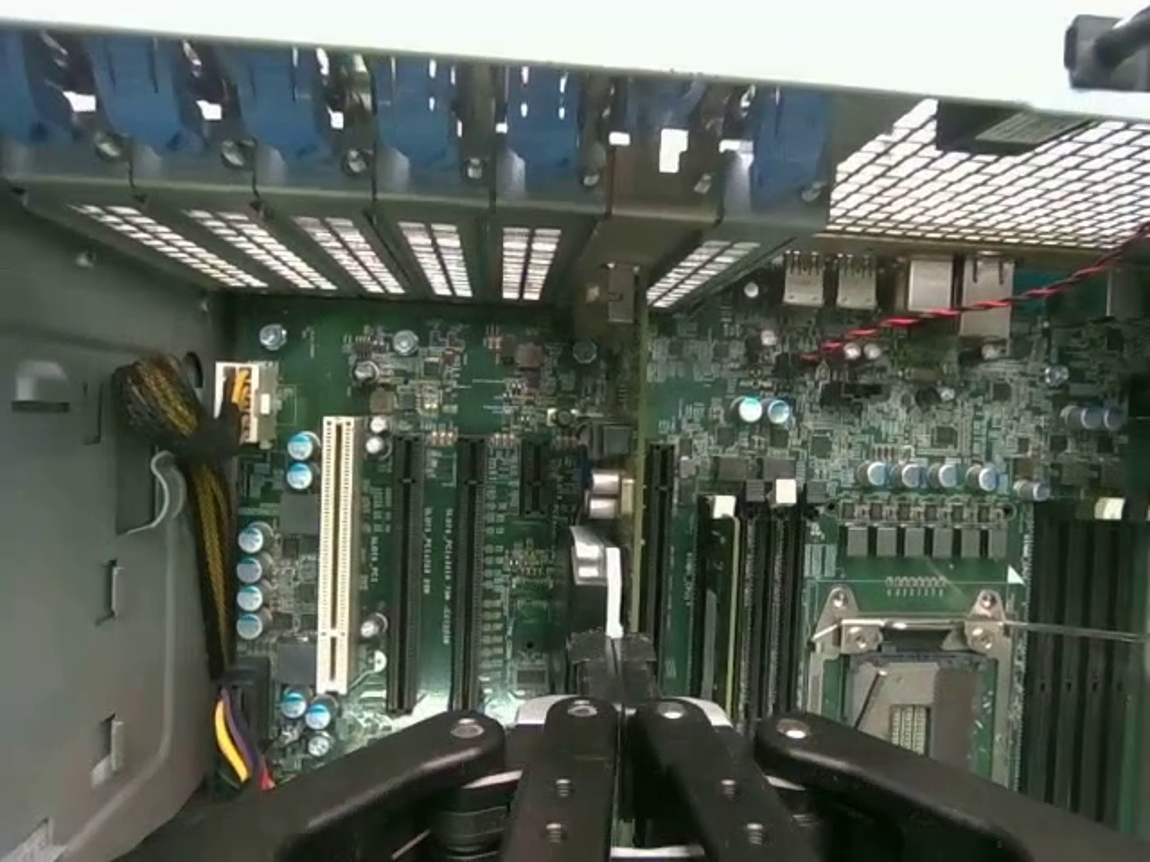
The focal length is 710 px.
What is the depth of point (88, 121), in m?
0.115
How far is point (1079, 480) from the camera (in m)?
0.251
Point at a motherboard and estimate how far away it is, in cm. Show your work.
Position in the image: (816, 503)
Edge pixels: (243, 527), (1033, 535)
Apparent size = sqrt((1033 - 243)^2 + (535 - 527)^2) = 790 px
True size: about 27.4 cm
Depth = focal length * true size / apparent size = 710 * 27.4 / 790 = 24.6 cm
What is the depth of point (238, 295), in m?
0.224
